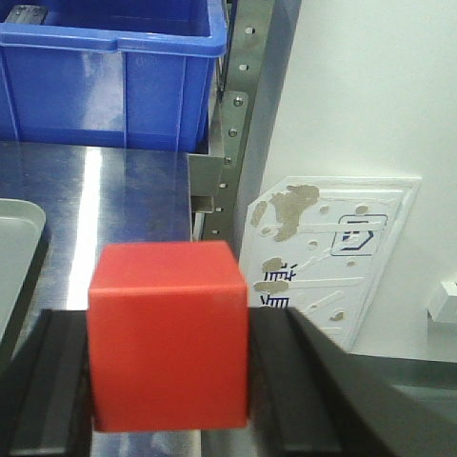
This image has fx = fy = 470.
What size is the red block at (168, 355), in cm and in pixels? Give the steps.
True size ≈ 4.4 cm
Edge pixels: (165, 243), (171, 430)
Size in the image = √((171 - 165)² + (430 - 243)²) = 187 px
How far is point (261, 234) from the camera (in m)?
0.91
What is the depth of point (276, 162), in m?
0.85
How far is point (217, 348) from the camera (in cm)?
9.8
